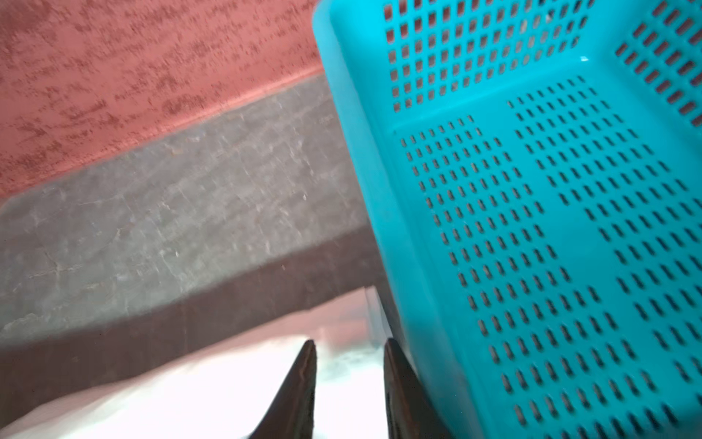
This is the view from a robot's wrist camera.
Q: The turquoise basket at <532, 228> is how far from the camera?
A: 7.0in.
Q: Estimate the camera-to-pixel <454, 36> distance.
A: 7.3in.
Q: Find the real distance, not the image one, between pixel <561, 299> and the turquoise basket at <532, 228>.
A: 1.8in.
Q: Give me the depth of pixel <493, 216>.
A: 7.3in.
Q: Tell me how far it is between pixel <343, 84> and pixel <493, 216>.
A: 5.6in.
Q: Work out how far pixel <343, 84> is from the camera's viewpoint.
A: 5.0in.
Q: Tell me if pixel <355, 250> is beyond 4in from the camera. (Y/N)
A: Y.
